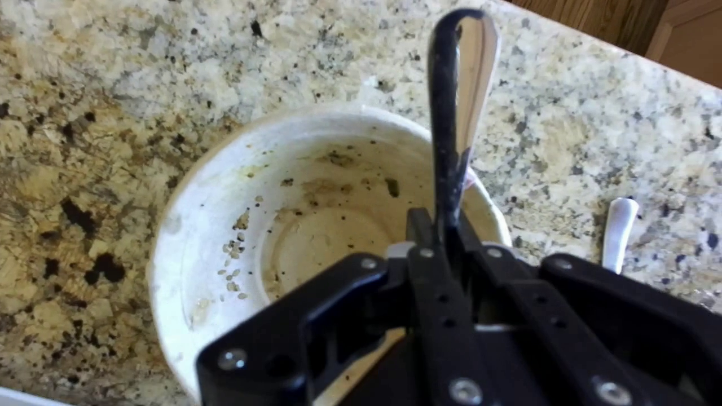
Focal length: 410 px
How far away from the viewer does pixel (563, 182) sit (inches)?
11.7

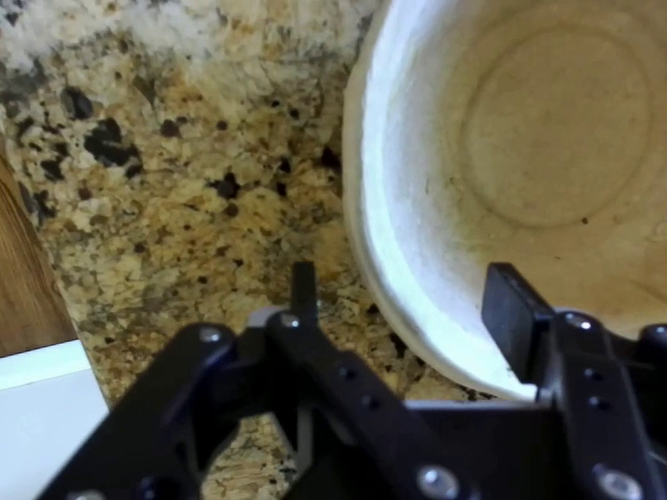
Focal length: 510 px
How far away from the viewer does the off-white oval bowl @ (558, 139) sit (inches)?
9.0

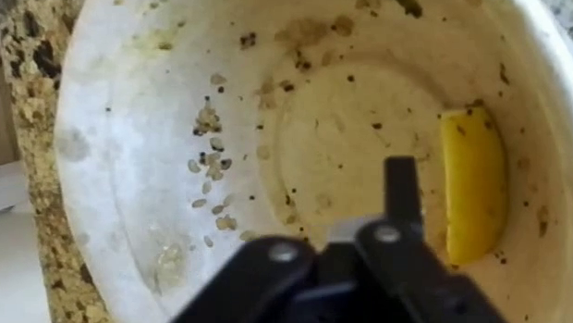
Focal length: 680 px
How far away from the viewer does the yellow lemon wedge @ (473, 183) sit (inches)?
8.5

